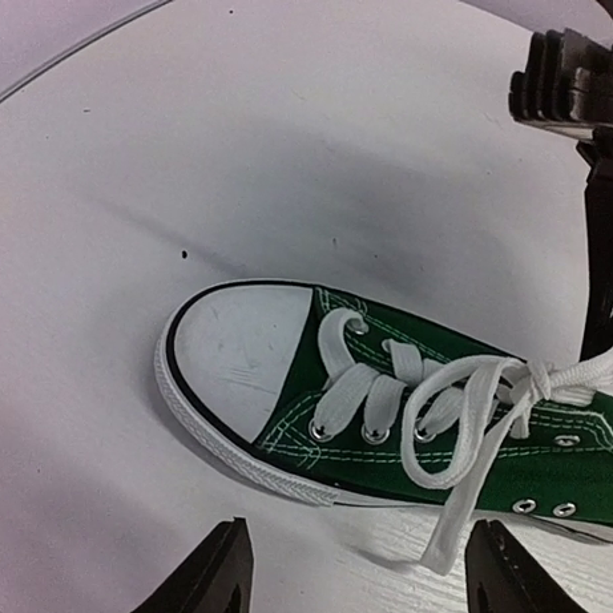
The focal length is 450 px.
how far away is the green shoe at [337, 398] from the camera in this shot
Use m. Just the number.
0.15
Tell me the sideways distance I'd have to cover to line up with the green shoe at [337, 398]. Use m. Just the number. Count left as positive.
+0.01
